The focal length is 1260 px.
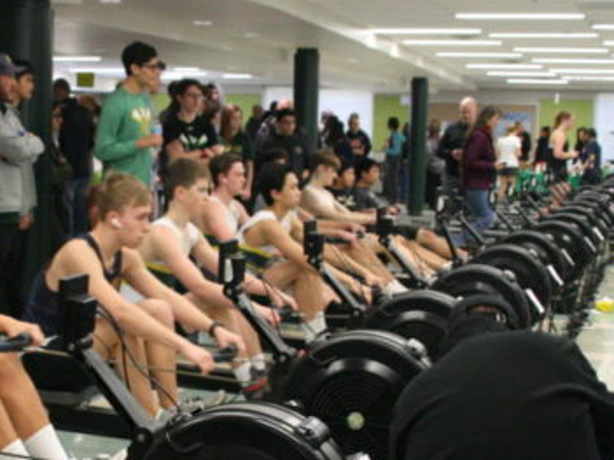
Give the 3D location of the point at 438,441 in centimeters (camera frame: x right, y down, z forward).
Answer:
(26, 42, 252)

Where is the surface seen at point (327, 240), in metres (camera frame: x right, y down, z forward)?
(0.12, 0.06, 7.30)

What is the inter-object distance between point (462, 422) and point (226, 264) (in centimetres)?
182

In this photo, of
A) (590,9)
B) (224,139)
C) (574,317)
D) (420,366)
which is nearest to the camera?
(420,366)

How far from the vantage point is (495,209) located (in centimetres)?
1426

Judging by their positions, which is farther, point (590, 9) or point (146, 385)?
point (590, 9)

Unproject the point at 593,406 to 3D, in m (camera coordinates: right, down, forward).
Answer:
(0.57, 0.36, 2.60)

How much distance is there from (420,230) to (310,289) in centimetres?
313

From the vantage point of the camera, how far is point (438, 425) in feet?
8.32

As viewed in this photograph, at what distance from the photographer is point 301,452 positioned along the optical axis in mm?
2454

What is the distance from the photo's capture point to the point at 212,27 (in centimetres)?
1302

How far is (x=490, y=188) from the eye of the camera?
40.8 feet

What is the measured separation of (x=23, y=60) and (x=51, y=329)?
442 centimetres

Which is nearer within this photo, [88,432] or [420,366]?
[420,366]

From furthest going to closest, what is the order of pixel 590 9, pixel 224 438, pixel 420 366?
1. pixel 590 9
2. pixel 420 366
3. pixel 224 438

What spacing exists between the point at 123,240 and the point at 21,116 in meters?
4.15

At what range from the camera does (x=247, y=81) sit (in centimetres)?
2664

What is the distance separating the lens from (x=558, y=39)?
15.5 metres

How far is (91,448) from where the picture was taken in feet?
15.9

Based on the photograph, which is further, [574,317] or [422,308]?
[574,317]

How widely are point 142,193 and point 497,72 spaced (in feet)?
62.6

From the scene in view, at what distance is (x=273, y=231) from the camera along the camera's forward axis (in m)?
6.32

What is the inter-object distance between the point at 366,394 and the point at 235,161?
297cm
